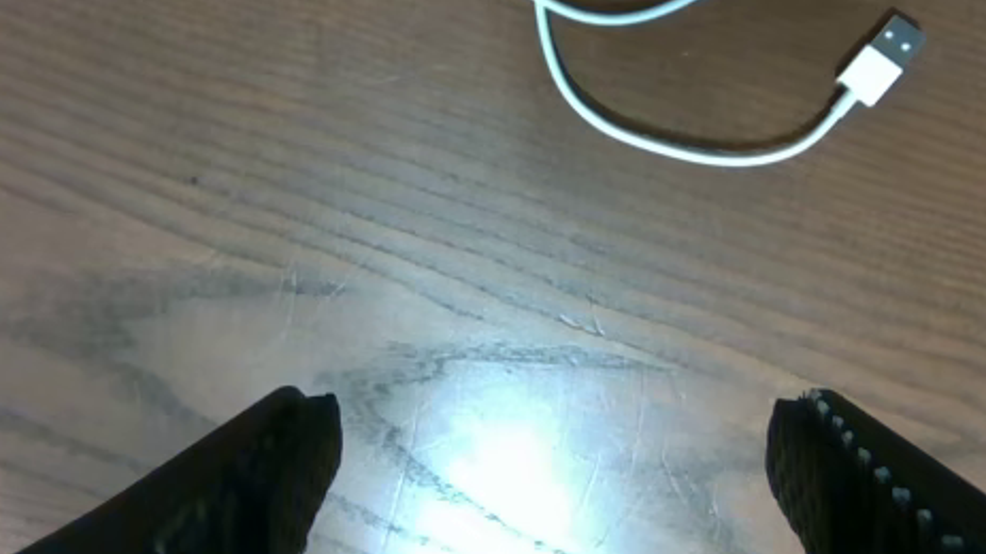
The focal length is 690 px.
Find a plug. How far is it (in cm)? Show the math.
Position in the image: (872, 75)
Endpoints: (852, 95), (912, 26)
Apparent size = √((912 − 852)² + (95 − 26)²) = 91 px
Real size ≈ 2.7 cm
Distance = focal length × real size ÷ apparent size = 690 × 2.7 ÷ 91 = 20.5 cm
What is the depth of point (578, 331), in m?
0.223
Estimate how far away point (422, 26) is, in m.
0.211
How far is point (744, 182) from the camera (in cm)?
21.7
